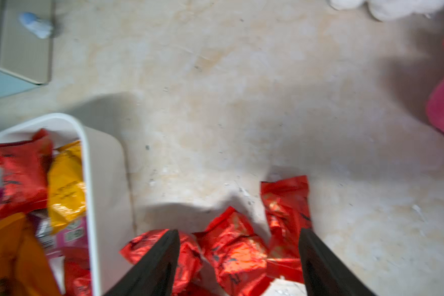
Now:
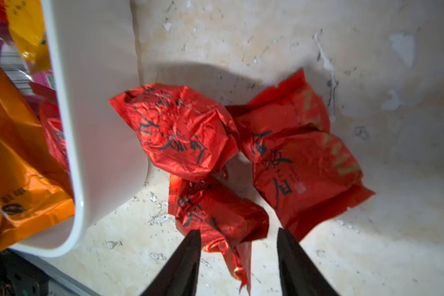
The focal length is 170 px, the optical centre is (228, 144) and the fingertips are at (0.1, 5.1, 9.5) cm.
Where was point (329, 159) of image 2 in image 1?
[256, 254]
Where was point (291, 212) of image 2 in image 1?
[241, 295]
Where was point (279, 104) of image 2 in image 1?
[221, 227]
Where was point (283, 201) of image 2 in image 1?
[236, 289]
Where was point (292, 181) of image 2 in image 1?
[239, 273]
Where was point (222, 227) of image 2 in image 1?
out of view
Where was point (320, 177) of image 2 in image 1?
[254, 267]
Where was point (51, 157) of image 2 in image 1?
out of view
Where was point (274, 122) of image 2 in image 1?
[221, 239]
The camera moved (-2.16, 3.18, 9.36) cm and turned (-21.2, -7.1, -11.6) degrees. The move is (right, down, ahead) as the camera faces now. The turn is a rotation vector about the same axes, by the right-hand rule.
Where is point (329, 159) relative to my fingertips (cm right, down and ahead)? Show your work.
In image 1: (256, 254)
Lens distortion: small
Without the rotation = (256, 254) rotated by (21.2, 7.1, 11.6) degrees = (258, 185)
Parallax in x = 258 − 329 = -71 px
Pixels from centre = 258 − 228 = 30 px
Depth = (focal length × move right − pixels from centre × move ahead) / parallax = (170 × (-2.16) − 30 × 9.36) / (-71) = (-367.2 − 280.8) / (-71) = -648 / (-71) = 9.1 cm
Right of the camera = (x − centre x) × depth / focal length = (329 − 228) × 9.1 / 170 = 5.4 cm
Down from the camera = (y − centre y) × depth / focal length = (159 − 144) × 9.1 / 170 = 0.8 cm
Offset = (right, down, depth) − fingertips = (5.4, 0.8, 9.1) − (0.1, 5.1, 9.5) = (5.3, -4.3, -0.4) cm
Is that point where the fingertips would close? no
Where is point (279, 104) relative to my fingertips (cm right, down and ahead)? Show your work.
In image 1: (221, 227)
Lens distortion: small, but non-square pixels can throw off triangulation
Depth ≈ 9.7 cm
Right of the camera ≈ 2.9 cm
Down from the camera ≈ -2.1 cm
Offset = (right, down, depth) − fingertips = (2.9, -2.1, 9.7) − (0.1, 5.1, 9.5) = (2.8, -7.2, 0.2) cm
Is that point where the fingertips would close? no
